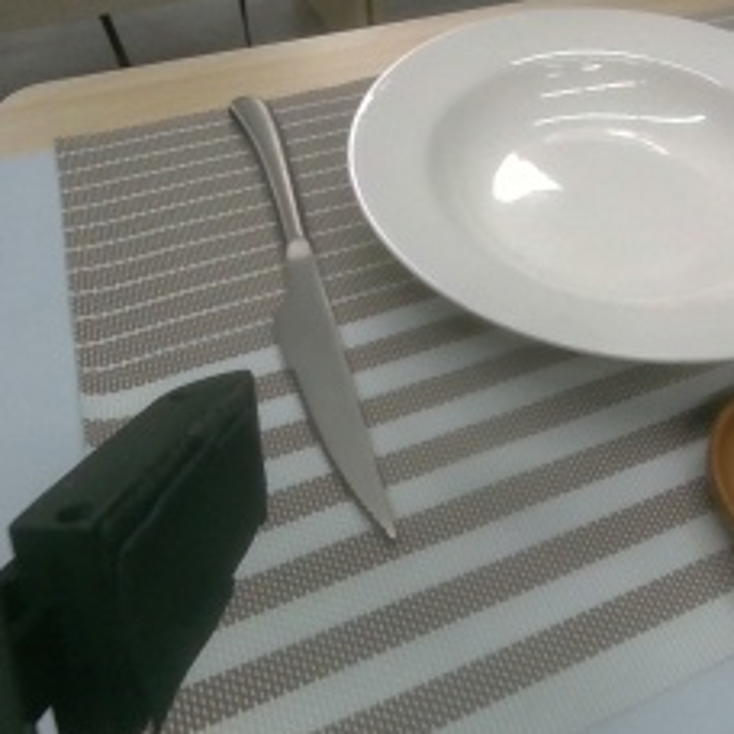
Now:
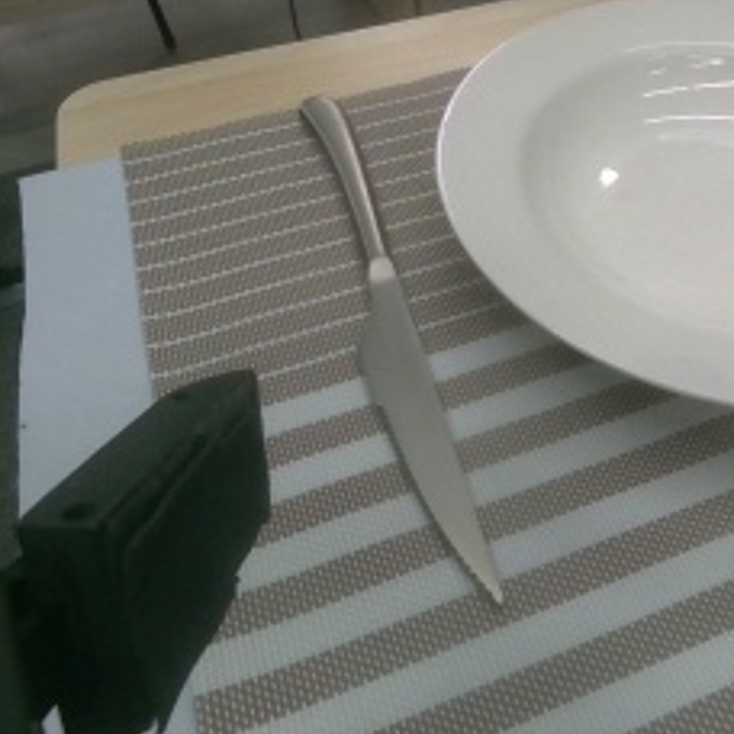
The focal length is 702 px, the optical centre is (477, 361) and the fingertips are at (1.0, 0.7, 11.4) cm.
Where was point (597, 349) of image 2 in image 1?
[501, 318]
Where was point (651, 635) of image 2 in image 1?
[531, 565]
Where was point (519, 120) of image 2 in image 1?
[427, 120]
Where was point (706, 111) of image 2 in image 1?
[598, 110]
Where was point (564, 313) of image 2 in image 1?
[470, 288]
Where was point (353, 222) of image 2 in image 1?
[275, 209]
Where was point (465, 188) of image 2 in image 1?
[376, 180]
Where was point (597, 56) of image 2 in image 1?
[499, 61]
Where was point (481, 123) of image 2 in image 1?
[391, 123]
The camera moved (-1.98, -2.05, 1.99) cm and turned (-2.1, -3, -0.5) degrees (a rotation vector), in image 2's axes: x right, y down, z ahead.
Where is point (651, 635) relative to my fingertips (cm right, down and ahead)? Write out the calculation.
Same point in image 1: (531, 565)
Lens distortion: small
Corrected for the turn = (531, 565) rotated by (2.1, 3, 0.5) degrees = (566, 539)
Shift in y = 539 − 635 = -96 px
Pixels from centre = 539 − 361 = 178 px
Depth = (focal length × move down − pixels from centre × move ahead) / shift = (702 × (-2.05) − 178 × 1.99) / (-96) = (-1439.1 − 354.22) / (-96) = -1793.32 / (-96) = 18.7 cm
Right of the camera = (x − centre x) × depth / focal length = (651 − 477) × 18.7 / 702 = 4.6 cm
Down from the camera = (y − centre y) × depth / focal length = (635 − 361) × 18.7 / 702 = 7.3 cm
Offset = (right, down, depth) − fingertips = (4.6, 7.3, 18.7) − (1.0, 0.7, 11.4) = (3.6, 6.6, 7.3) cm
Would the fingertips close on that exact spot? no
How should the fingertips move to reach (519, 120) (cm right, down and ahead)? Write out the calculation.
Same point in image 1: (427, 120)
Lens distortion: small
Corrected for the turn = (427, 120) rotated by (2.1, 3, 0.5) degrees = (466, 91)
Shift in x = 466 − 519 = -53 px
Pixels from centre = 466 − 477 = -11 px
Depth = (focal length × move right − pixels from centre × move ahead) / shift = (702 × (-1.98) − (-11) × 1.99) / (-53) = (-1389.96 − (-21.89)) / (-53) = -1368.07 / (-53) = 25.8 cm
Right of the camera = (x − centre x) × depth / focal length = (519 − 477) × 25.8 / 702 = 1.5 cm
Down from the camera = (y − centre y) × depth / focal length = (120 − 361) × 25.8 / 702 = -8.9 cm
Offset = (right, down, depth) − fingertips = (1.5, -8.9, 25.8) − (1.0, 0.7, 11.4) = (0.5, -9.6, 14.4) cm
Would the fingertips close on that exact spot? no
